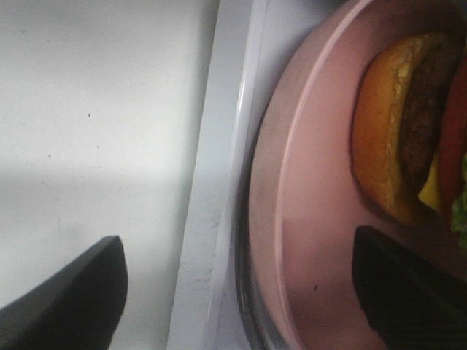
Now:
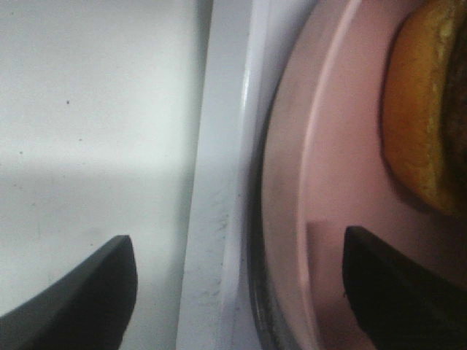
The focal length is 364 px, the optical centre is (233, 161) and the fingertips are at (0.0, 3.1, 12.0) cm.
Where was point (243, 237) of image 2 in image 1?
[232, 234]
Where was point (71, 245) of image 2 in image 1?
[85, 236]
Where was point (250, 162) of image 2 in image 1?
[240, 172]
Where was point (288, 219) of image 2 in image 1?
[269, 220]
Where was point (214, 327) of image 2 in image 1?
[204, 309]
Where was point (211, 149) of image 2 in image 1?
[208, 160]
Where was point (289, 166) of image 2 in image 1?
[271, 177]
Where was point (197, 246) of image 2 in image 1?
[192, 241]
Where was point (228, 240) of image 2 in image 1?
[219, 236]
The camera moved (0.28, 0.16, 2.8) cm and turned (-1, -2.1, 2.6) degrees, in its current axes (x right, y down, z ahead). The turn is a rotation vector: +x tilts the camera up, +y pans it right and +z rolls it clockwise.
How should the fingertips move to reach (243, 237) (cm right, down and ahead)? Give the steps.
Match in image 1: (232, 234)
Lens distortion: small
With the camera's turn undone = (232, 234) rotated by (1, 2.1, -2.6) degrees = (248, 227)
Disparity in y = 227 - 237 = -10 px
Pixels from centre = 227 - 161 = 66 px
Depth = (focal length * move down - pixels from centre * move ahead) / disparity = (364 * 0.16 - 66 * 2.8) / (-10) = (58.24 - 184.8) / (-10) = -126.56 / (-10) = 12.7 cm
Right of the camera = (x - centre x) * depth / focal length = (243 - 233) * 12.7 / 364 = 0.3 cm
Down from the camera = (y - centre y) * depth / focal length = (237 - 161) * 12.7 / 364 = 2.7 cm
Offset = (right, down, depth) - fingertips = (0.3, 2.7, 12.7) - (0.0, 3.1, 12.0) = (0.3, -0.4, 0.7) cm
Would closing now pinch that exact spot? maybe
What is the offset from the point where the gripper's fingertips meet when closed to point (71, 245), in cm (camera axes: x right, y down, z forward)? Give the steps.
Match in image 1: (85, 236)
Lens distortion: small
With the camera's turn undone = (85, 236) rotated by (1, 2.1, -2.6) degrees = (104, 235)
Disparity in x = 104 - 71 = 33 px
Pixels from centre = 104 - 233 = -129 px
Depth = (focal length * move right - pixels from centre * move ahead) / disparity = (364 * 0.28 - (-129) * 2.8) / 33 = (101.92 - (-361.2)) / 33 = 463.12 / 33 = 14.0 cm
Right of the camera = (x - centre x) * depth / focal length = (71 - 233) * 14.0 / 364 = -6.2 cm
Down from the camera = (y - centre y) * depth / focal length = (245 - 161) * 14.0 / 364 = 3.2 cm
Offset = (right, down, depth) - fingertips = (-6.2, 3.2, 14.0) - (0.0, 3.1, 12.0) = (-6.2, 0.1, 2.0) cm
Would closing now pinch that exact spot? no
